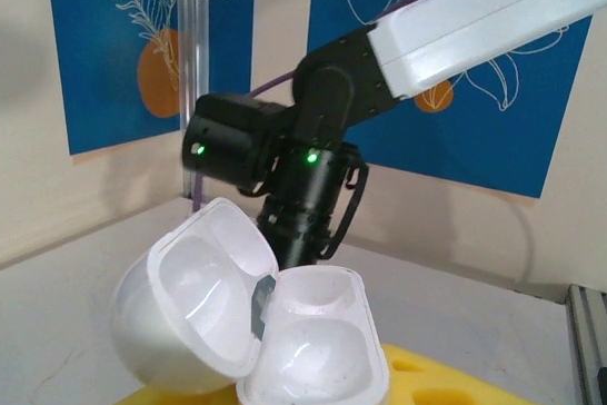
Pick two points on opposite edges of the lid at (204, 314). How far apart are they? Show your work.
True size ≈ 2.1 cm
Opposite edges: (153, 246), (248, 372)
Size in the image = √((248 − 153)² + (372 − 246)²) = 158 px
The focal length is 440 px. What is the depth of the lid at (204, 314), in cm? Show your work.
Depth = focal length × true size / size in the image = 440 × 2.1 / 158 = 5.8 cm
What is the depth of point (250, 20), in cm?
79.1
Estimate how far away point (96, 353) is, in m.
0.46
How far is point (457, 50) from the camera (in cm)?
28.2
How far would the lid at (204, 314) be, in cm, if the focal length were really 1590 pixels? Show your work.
Depth = focal length × true size / size in the image = 1590 × 2.1 / 158 = 21.1 cm
